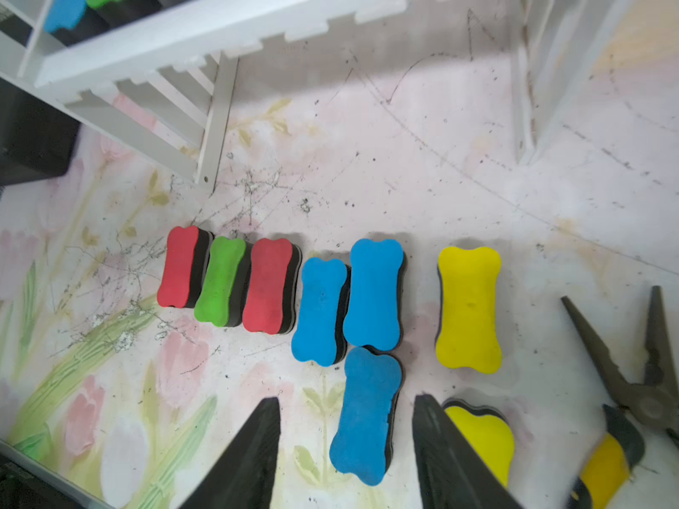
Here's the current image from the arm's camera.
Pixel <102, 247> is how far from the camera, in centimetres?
33.9
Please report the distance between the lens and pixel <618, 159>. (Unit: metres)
0.181
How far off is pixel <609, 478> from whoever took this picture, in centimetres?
14.2
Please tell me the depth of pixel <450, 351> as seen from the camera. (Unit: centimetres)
17.3
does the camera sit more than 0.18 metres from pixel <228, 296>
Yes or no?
yes
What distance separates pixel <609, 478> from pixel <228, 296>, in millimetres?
255
